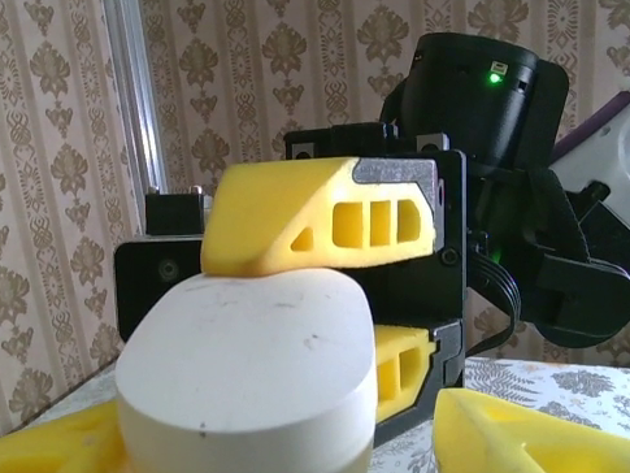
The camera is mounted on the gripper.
| the case @ (x=247, y=403) distance from viewpoint | 61 millimetres. |
| point (x=108, y=373)/point (x=346, y=220) closer to camera | Point (x=346, y=220). |
| less depth (point (x=109, y=274) vs point (x=447, y=368)) | Point (x=447, y=368). |
| point (x=430, y=137) camera range | 169 millimetres. |
